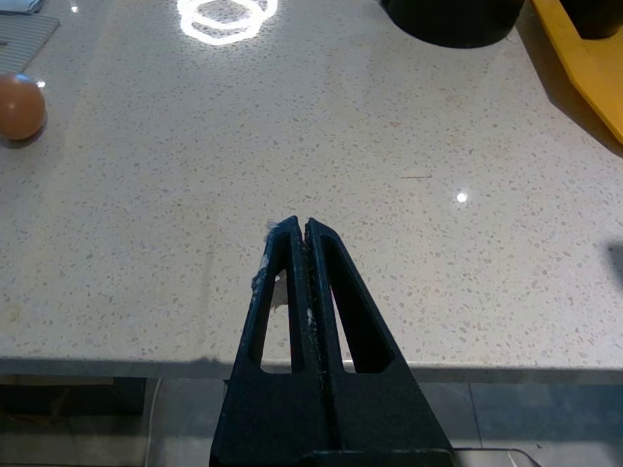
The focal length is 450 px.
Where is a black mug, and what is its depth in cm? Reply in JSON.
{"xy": [456, 22], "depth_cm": 42.7}
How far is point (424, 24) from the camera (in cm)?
44.3
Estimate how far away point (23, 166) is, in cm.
36.3
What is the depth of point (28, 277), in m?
0.311
